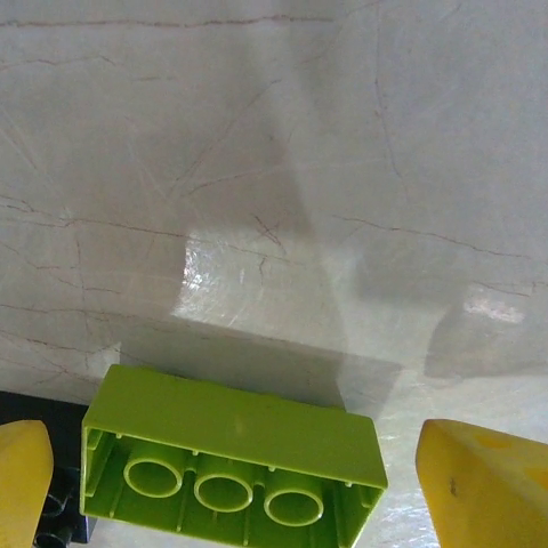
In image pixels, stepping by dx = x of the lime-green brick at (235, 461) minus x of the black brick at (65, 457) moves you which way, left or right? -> right
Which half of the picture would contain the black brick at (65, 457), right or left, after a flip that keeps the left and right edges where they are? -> left
